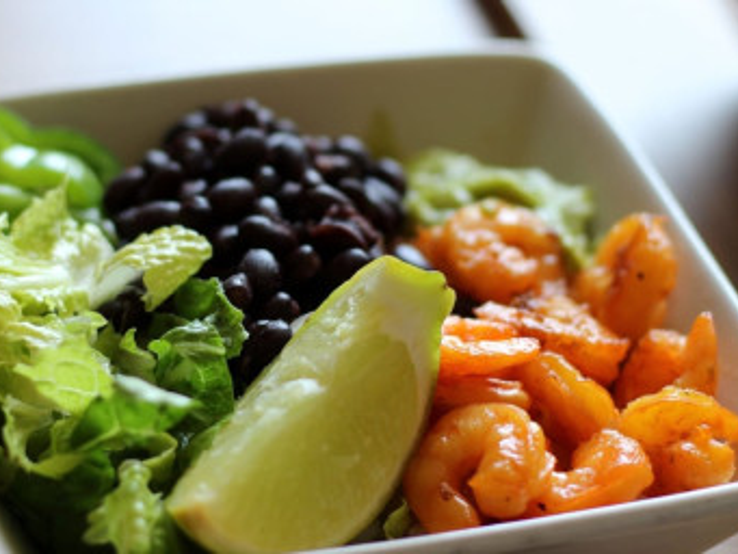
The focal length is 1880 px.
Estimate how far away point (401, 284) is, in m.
0.33
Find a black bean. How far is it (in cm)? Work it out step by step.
Pixel: (148, 217)
Opposite edges: (115, 228), (180, 206)
Span in the image = √((180 - 115)² + (228 - 206)²) = 69 px
Actual span ≈ 1.4 cm
Depth = focal length · actual span / span in the image = 1880 · 1.4 / 69 = 38.1 cm
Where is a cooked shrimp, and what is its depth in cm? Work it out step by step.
Pixel: (477, 468)
Opposite edges: (407, 503), (542, 433)
Span in the image = √((542 - 407)² + (503 - 433)²) = 152 px
Actual span ≈ 2.6 cm
Depth = focal length · actual span / span in the image = 1880 · 2.6 / 152 = 32.2 cm
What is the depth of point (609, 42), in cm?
49.7
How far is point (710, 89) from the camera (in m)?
0.48
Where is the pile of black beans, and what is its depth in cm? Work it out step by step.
Pixel: (265, 213)
Opposite edges: (126, 169), (381, 252)
Span in the image = √((381 - 126)² + (252 - 169)²) = 268 px
Actual span ≈ 5.4 cm
Depth = focal length · actual span / span in the image = 1880 · 5.4 / 268 = 37.9 cm
